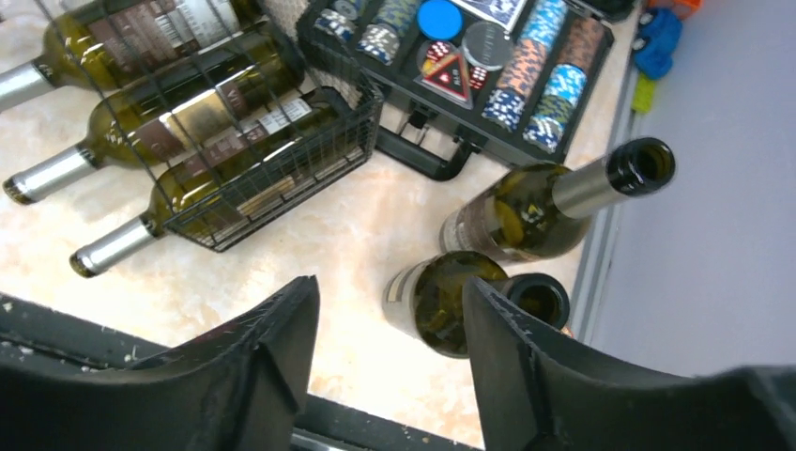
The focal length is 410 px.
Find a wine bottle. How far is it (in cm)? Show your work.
Location: (523, 223)
Opposite edges: (547, 162), (569, 250)
Span in pixels = √((569 - 547)² + (250 - 162)²) = 91 px
Actual span ≈ 6.3 cm
Depth = focal length × actual span / span in pixels = 410 × 6.3 / 91 = 28.4 cm
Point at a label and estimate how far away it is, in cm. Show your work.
Location: (183, 127)
Opposite edges: (148, 147), (242, 96)
Span in pixels = √((242 - 148)² + (147 - 96)²) = 107 px
Actual span ≈ 10.0 cm
Depth = focal length × actual span / span in pixels = 410 × 10.0 / 107 = 38.3 cm
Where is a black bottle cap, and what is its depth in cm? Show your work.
Location: (639, 168)
Opposite edges: (628, 141), (653, 192)
Span in pixels = √((653 - 628)² + (192 - 141)²) = 57 px
Actual span ≈ 2.7 cm
Depth = focal length × actual span / span in pixels = 410 × 2.7 / 57 = 19.4 cm
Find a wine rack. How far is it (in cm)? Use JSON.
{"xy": [327, 162], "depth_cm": 42.2}
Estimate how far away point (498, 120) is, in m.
0.442
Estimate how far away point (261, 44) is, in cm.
40.4
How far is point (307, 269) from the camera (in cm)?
44.8
